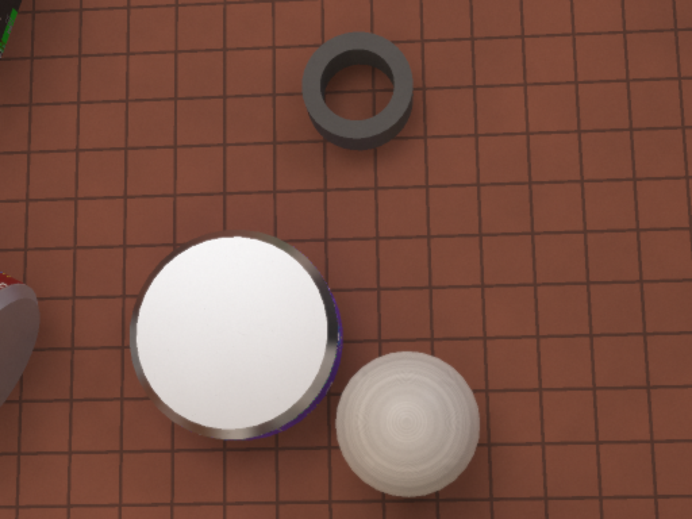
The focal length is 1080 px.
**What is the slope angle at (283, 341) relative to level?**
0°

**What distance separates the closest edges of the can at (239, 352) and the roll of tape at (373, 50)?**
5.2 centimetres

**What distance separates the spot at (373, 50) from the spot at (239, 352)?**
14.2 centimetres

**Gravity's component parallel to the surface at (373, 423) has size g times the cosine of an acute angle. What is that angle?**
65°

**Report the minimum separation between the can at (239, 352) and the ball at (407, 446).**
0.8 centimetres

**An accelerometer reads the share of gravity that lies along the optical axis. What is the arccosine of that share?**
11°

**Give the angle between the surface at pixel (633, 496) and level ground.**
0°

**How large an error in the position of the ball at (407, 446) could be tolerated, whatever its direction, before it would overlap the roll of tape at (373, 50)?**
9.3 centimetres

